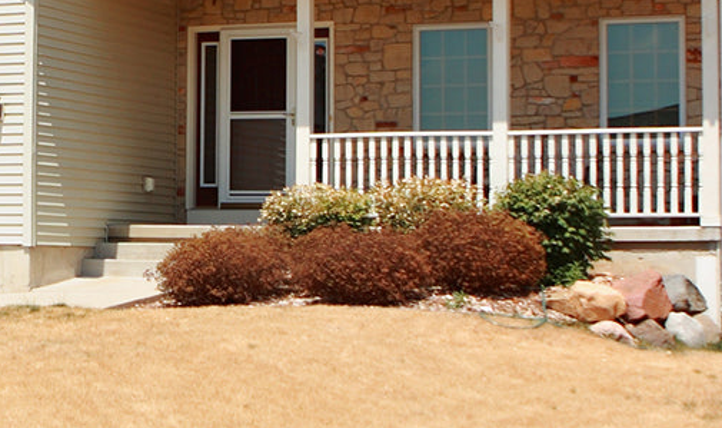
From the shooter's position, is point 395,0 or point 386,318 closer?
point 386,318

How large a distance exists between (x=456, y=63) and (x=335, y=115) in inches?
62.6

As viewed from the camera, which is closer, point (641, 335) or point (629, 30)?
point (641, 335)

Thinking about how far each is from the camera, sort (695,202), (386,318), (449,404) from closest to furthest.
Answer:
1. (449,404)
2. (386,318)
3. (695,202)

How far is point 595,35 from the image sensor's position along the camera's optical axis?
59.2 feet

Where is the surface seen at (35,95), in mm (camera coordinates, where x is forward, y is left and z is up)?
(17549, 3500, 1281)

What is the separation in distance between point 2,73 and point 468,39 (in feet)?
17.3

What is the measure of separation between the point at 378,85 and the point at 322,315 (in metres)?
5.21

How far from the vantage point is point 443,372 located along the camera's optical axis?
41.5 feet

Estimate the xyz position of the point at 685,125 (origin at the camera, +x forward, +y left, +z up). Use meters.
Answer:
(17.60, -3.57, 0.97)

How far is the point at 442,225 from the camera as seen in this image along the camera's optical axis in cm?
1565

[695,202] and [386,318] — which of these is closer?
[386,318]

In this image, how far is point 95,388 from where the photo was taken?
11.8 metres

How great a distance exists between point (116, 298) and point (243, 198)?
3.64 metres

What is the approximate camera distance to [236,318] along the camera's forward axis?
47.2 ft

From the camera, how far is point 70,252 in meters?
18.1

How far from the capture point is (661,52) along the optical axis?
17.9 meters

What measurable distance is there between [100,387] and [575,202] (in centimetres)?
588

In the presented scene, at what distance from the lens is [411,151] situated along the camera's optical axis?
17843mm

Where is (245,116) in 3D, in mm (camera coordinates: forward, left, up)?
(19806, 1412, 1189)

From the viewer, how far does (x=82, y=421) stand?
11006 mm

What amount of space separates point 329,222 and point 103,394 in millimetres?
5313

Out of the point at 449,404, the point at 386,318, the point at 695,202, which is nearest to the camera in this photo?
the point at 449,404
